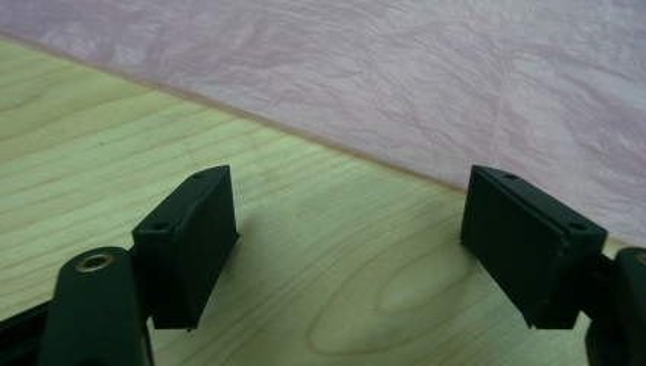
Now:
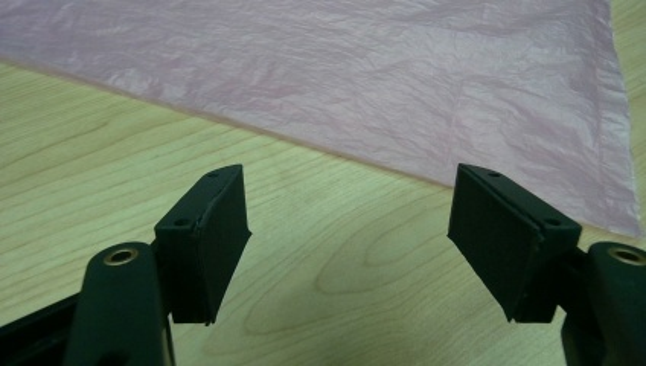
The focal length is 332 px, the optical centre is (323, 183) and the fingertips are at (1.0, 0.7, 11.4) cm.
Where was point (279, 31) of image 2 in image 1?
out of view
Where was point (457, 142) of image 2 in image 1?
[506, 137]
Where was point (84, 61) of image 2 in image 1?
[14, 11]
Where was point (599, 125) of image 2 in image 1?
out of view
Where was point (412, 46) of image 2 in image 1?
[445, 2]
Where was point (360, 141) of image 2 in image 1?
[374, 131]
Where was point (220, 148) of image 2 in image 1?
[186, 135]
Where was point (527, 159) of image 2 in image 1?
[606, 165]
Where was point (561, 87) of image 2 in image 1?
out of view
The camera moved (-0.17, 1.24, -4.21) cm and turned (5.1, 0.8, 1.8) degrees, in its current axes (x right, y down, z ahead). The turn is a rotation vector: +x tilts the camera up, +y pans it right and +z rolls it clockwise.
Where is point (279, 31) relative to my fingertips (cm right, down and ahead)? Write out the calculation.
Same point in image 1: out of view, so can't triangulate
Depth by eye ≈ 21.6 cm
Right of the camera = (x - centre x) * depth / focal length = (279 - 323) * 21.6 / 332 = -2.9 cm
Down from the camera = (y - centre y) * depth / focal length = (31 - 183) * 21.6 / 332 = -9.9 cm
From the fingertips = (right, down, depth) - fingertips = (-2.9, -9.9, 21.6) - (1.0, 0.7, 11.4) = (-3.9, -10.6, 10.2) cm
Is that point where the fingertips would close? no
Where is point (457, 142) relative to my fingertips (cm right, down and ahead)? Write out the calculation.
Same point in image 1: (506, 137)
Lens distortion: small
With the camera's turn undone = (506, 137) rotated by (-5.1, -0.8, -1.8) degrees = (497, 162)
Parallax in x = 497 - 457 = 40 px
Pixels from centre = 497 - 323 = 174 px
Depth = (focal length * move right - pixels from centre * move ahead) / parallax = (332 * (-0.17) - 174 * (-4.21)) / 40 = (-56.44 - (-732.54)) / 40 = 676.1 / 40 = 16.9 cm
Right of the camera = (x - centre x) * depth / focal length = (457 - 323) * 16.9 / 332 = 6.8 cm
Down from the camera = (y - centre y) * depth / focal length = (142 - 183) * 16.9 / 332 = -2.1 cm
From the fingertips = (right, down, depth) - fingertips = (6.8, -2.1, 16.9) - (1.0, 0.7, 11.4) = (5.8, -2.8, 5.5) cm
Is that point where the fingertips would close? no
